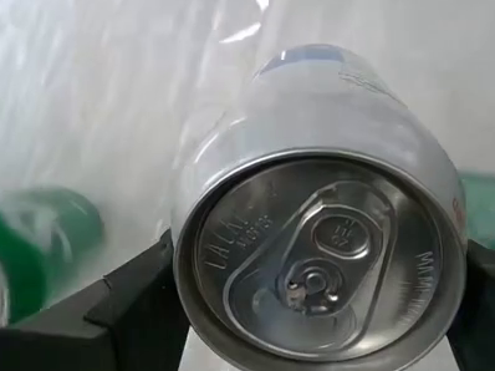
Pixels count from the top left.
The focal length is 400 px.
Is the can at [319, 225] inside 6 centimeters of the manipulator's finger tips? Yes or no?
yes
